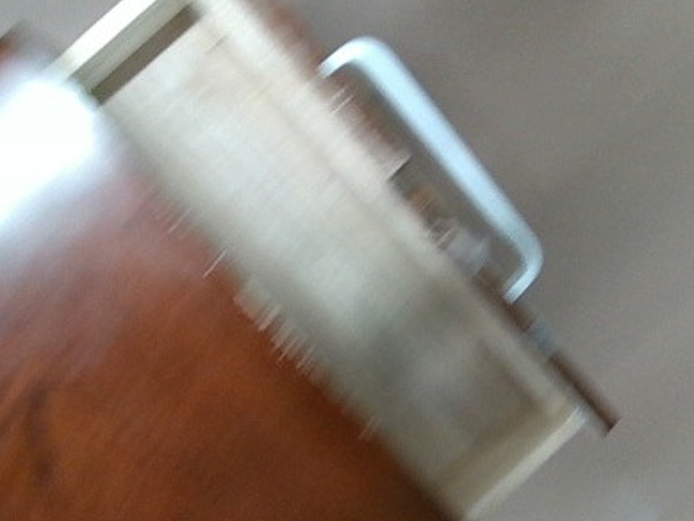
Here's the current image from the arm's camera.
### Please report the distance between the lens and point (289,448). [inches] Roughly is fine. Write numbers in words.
thirteen inches

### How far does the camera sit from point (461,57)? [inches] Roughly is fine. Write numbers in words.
twenty-one inches

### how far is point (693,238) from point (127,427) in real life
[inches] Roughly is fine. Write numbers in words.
nineteen inches

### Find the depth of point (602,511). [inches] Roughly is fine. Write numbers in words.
twenty-three inches

